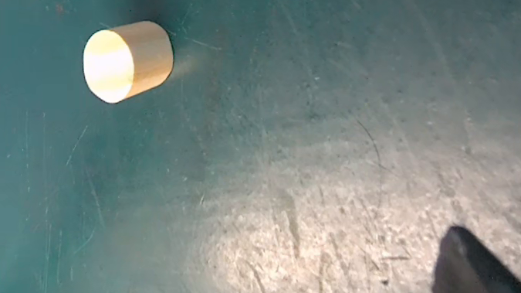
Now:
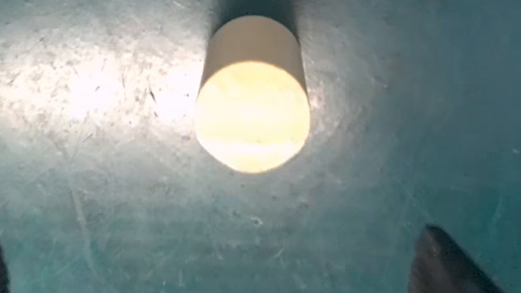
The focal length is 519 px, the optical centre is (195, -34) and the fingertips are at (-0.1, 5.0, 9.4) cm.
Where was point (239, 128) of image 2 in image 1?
[107, 80]
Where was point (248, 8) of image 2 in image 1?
[138, 18]
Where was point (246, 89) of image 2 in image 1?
[100, 52]
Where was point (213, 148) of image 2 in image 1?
[95, 92]
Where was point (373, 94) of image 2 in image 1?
[215, 57]
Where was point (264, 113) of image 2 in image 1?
[114, 67]
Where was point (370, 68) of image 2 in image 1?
[207, 38]
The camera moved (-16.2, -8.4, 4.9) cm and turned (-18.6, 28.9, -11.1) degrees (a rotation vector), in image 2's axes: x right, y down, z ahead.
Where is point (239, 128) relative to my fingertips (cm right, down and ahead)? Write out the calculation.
In image 1: (107, 80)
Lens distortion: small
With the camera's turn undone = (107, 80) rotated by (18.6, -28.9, 11.1) degrees = (-224, -141)
Shift in x = -224 − 239 = -463 px
Pixels from centre = -224 − 195 = -419 px
Depth = (focal length × move right − pixels from centre × move ahead) ÷ shift = (519 × (-16.2) − (-419) × 4.9) ÷ (-463) = (-8407.8 − (-2053.1)) ÷ (-463) = -6354.7 ÷ (-463) = 13.7 cm
Right of the camera ≈ 1.2 cm
Down from the camera ≈ 4.0 cm
From the fingertips = (right, down, depth) − fingertips = (1.2, 4.0, 13.7) − (-0.1, 5.0, 9.4) = (1.3, -1.0, 4.3) cm
Would the fingertips close on that exact spot? no
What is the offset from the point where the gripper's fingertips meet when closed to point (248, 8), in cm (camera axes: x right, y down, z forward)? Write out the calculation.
In image 1: (138, 18)
Lens distortion: small
With the camera's turn undone = (138, 18) rotated by (18.6, -28.9, 11.1) degrees = (-171, -209)
Shift in x = -171 − 248 = -419 px
Pixels from centre = -171 − 195 = -366 px
Depth = (focal length × move right − pixels from centre × move ahead) ÷ shift = (519 × (-16.2) − (-366) × 4.9) ÷ (-419) = (-8407.8 − (-1793.4)) ÷ (-419) = -6614.4 ÷ (-419) = 15.8 cm
Right of the camera = (x − centre x) × depth ÷ focal length = (248 − 195) × 15.8 ÷ 519 = 1.6 cm
Down from the camera = (y − centre y) × depth ÷ focal length = (8 − (-34)) × 15.8 ÷ 519 = 1.3 cm
From the fingertips = (right, down, depth) − fingertips = (1.6, 1.3, 15.8) − (-0.1, 5.0, 9.4) = (1.7, -3.7, 6.4) cm
Would the fingertips close on that exact spot? no
